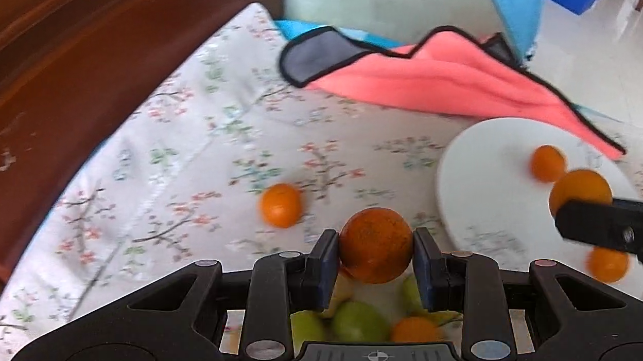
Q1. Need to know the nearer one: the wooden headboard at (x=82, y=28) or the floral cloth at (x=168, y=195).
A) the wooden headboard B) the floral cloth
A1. A) the wooden headboard

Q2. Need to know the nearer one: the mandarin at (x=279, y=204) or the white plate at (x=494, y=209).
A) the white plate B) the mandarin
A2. B) the mandarin

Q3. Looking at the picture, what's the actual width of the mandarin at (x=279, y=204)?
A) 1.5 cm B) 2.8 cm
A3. B) 2.8 cm

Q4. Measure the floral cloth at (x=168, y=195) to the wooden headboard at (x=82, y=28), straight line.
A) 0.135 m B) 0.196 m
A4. A) 0.135 m

